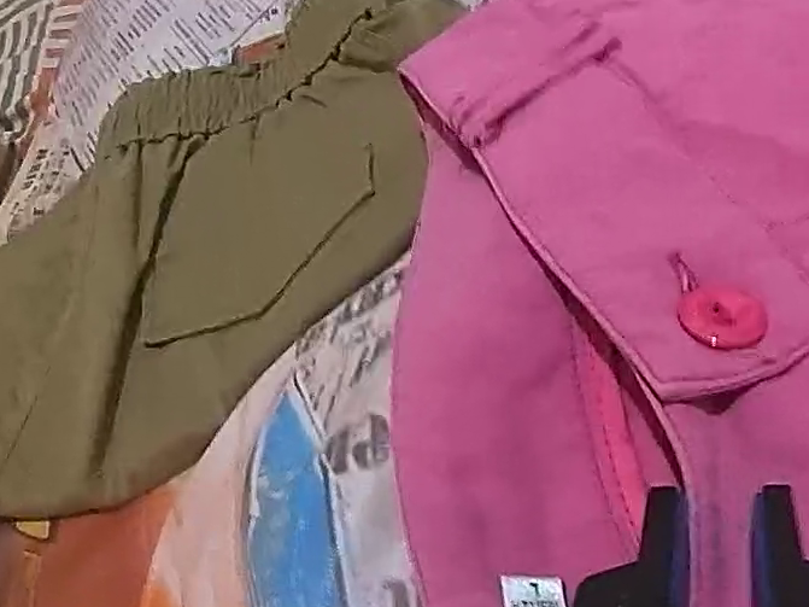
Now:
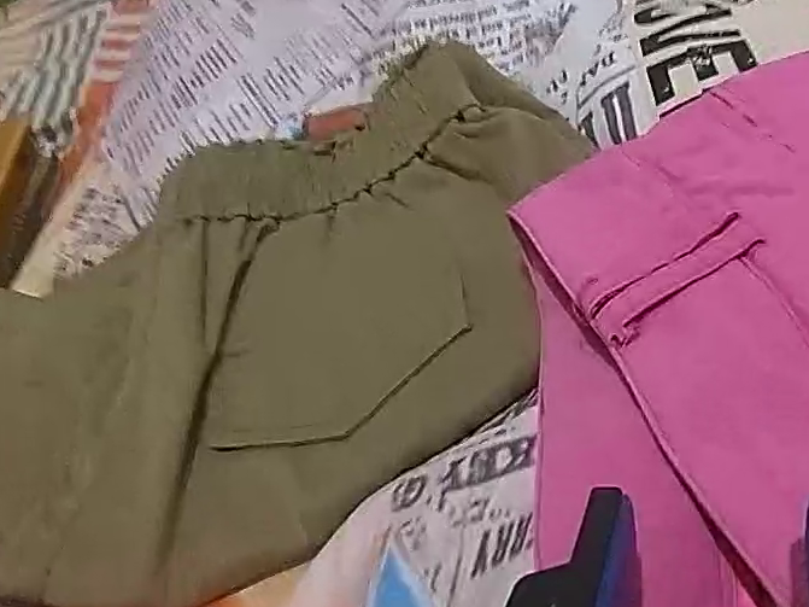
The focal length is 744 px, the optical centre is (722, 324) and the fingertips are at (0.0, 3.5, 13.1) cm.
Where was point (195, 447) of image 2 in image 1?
[130, 349]
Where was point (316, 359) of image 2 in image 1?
[237, 248]
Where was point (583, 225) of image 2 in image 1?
[457, 59]
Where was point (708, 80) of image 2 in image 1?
out of view
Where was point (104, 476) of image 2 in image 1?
[46, 389]
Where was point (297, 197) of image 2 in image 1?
[223, 112]
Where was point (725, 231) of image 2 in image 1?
[585, 38]
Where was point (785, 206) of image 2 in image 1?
[646, 15]
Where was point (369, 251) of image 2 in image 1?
[288, 149]
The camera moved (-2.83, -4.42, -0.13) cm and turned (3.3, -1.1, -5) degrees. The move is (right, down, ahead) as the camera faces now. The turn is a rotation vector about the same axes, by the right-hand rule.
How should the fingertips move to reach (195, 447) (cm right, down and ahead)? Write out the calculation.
Same point in image 1: (130, 349)
Lens distortion: too large to triangulate
Estimated depth ≈ 22.7 cm
Right of the camera ≈ -20.0 cm
Down from the camera ≈ 4.6 cm
From the fingertips = (right, down, depth) - fingertips = (-20.0, 4.6, 22.7) - (0.0, 3.5, 13.1) = (-20.0, 1.1, 9.6) cm
If I closed now, would that point be between the fingertips? no
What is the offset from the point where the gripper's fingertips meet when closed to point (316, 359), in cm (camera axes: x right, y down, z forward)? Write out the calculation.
Same point in image 1: (237, 248)
Lens distortion: too large to triangulate
Estimated depth ≈ 25.0 cm
Right of the camera ≈ -15.3 cm
Down from the camera ≈ 1.3 cm
From the fingertips = (right, down, depth) - fingertips = (-15.3, 1.3, 25.0) - (0.0, 3.5, 13.1) = (-15.3, -2.2, 11.9) cm
If I closed now, would that point be between the fingertips? no
